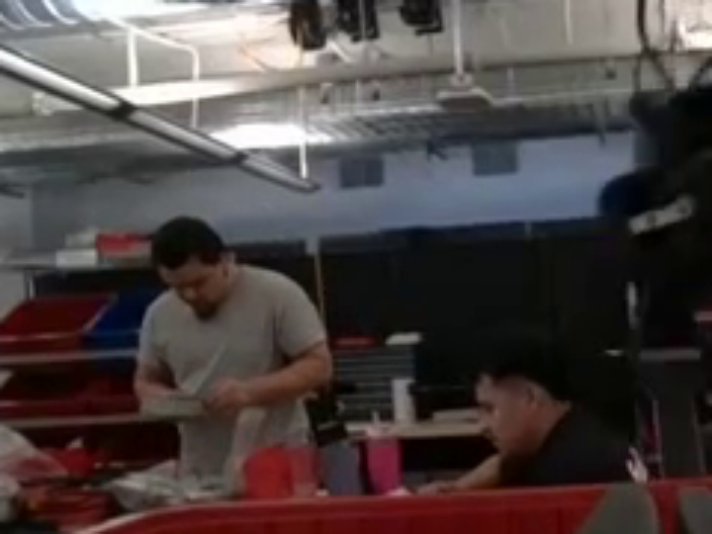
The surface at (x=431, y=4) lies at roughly 14.3 ft from the camera.
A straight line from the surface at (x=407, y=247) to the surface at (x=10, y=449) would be 7.7 ft long.
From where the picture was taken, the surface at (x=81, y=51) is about 15.4 ft away.
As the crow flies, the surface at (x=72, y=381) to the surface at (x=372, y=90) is 6.4 ft.
